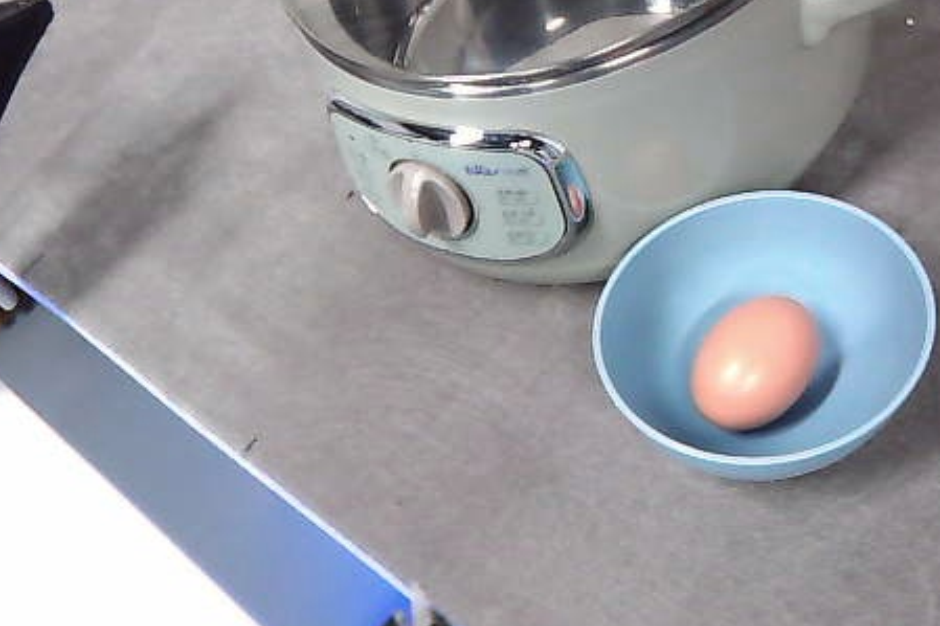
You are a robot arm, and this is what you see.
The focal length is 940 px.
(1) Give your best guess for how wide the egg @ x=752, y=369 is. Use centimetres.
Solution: about 5.5 cm
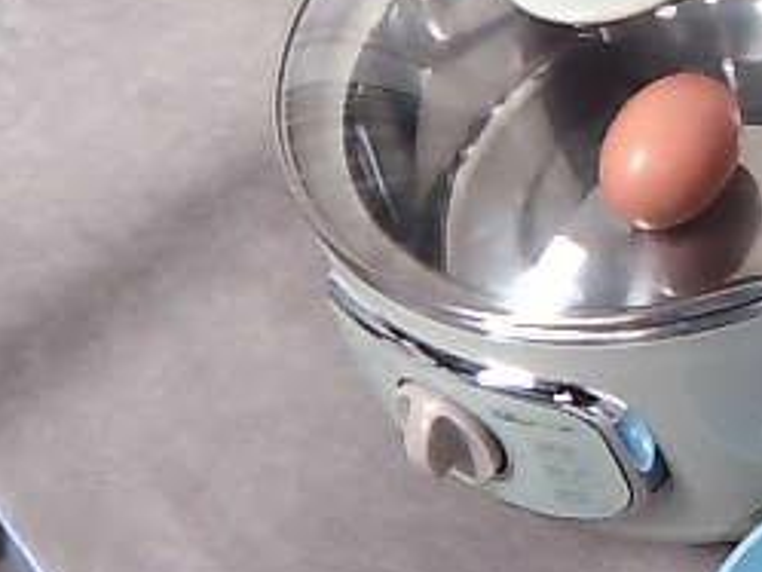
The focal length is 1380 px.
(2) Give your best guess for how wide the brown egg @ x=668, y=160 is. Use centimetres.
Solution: about 4.8 cm
